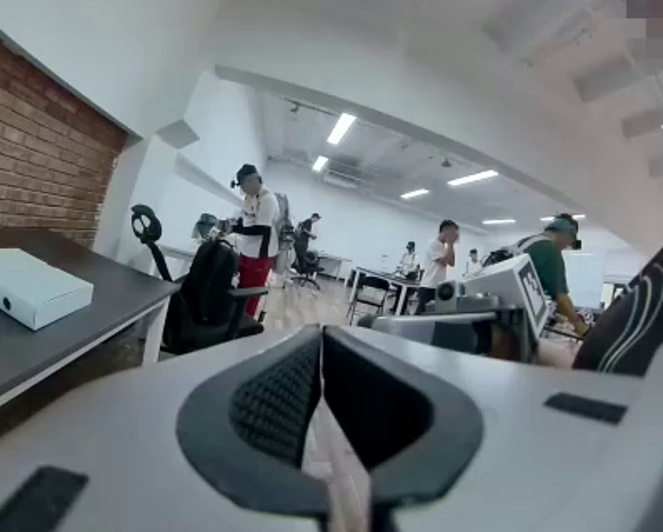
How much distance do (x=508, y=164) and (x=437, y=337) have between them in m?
2.613

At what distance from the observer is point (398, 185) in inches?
195.11

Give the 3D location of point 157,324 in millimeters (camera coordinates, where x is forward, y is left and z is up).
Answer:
(1030, 777, -301)

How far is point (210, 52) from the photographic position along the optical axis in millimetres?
1264

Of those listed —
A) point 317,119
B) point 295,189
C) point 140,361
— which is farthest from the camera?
point 295,189

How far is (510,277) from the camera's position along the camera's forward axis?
7.58 inches

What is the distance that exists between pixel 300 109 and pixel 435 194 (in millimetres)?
3225

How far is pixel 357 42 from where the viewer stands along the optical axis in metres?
1.497

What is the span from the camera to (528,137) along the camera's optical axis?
1998mm

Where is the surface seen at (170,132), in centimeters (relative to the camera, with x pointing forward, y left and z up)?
(136.6, 111.7, 86.3)

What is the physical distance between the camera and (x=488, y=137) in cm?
189.8

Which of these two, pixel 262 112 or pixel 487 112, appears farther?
pixel 262 112

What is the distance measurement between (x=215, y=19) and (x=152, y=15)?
78.9cm

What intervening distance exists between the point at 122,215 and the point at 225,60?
4.384 feet

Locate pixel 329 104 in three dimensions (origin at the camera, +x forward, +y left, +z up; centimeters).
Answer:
(168.5, 1.1, 124.9)

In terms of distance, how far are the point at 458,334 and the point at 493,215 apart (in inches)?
242.49

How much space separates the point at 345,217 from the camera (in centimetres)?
522.1

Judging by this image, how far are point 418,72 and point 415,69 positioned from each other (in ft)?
0.134

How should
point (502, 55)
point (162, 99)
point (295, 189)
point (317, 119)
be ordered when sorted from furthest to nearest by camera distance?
point (295, 189), point (317, 119), point (502, 55), point (162, 99)

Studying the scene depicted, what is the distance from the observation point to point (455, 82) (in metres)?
1.726

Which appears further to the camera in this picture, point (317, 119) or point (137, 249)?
point (317, 119)

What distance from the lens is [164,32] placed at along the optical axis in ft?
2.910
